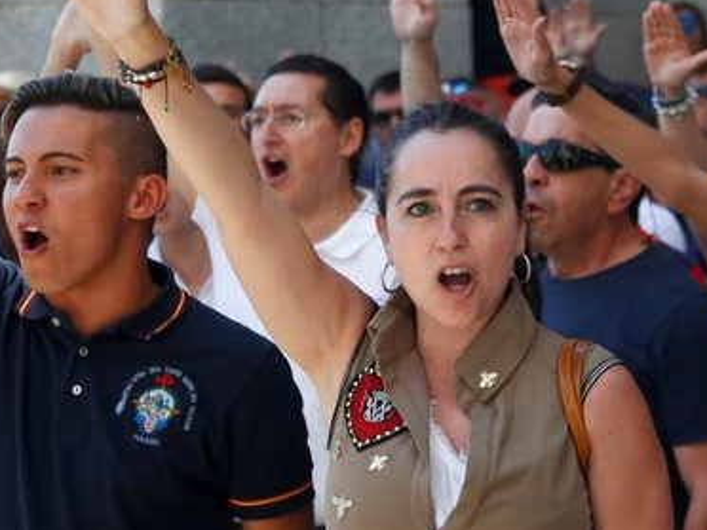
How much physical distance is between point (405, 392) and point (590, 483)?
1.15 ft

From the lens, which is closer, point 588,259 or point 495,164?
point 495,164

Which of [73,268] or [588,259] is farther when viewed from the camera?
[588,259]

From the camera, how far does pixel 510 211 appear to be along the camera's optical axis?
12.2 feet

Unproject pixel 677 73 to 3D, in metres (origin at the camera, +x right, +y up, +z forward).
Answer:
(0.91, 0.54, 5.92)

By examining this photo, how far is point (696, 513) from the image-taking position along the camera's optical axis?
16.3ft

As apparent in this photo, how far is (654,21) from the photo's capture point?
19.3ft

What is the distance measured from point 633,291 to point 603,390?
5.71 ft

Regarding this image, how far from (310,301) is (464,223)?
1.00 ft

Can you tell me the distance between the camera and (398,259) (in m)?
3.69

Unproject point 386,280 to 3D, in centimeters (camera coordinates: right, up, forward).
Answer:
(7, -3, 418)

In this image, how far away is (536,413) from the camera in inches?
139

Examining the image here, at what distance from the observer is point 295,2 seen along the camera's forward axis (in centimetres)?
859

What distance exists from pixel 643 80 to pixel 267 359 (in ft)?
23.9

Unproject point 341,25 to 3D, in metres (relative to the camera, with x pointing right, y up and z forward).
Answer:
(-0.05, 0.99, 8.74)

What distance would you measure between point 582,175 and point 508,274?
1.72 meters

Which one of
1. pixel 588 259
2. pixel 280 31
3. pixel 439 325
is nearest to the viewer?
pixel 439 325

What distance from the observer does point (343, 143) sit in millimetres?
5804

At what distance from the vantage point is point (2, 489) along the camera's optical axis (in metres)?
3.89

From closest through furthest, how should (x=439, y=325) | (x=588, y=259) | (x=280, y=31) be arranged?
(x=439, y=325)
(x=588, y=259)
(x=280, y=31)

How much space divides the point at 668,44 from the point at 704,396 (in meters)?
1.29

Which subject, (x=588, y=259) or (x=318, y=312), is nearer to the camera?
(x=318, y=312)

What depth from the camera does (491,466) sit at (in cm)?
347
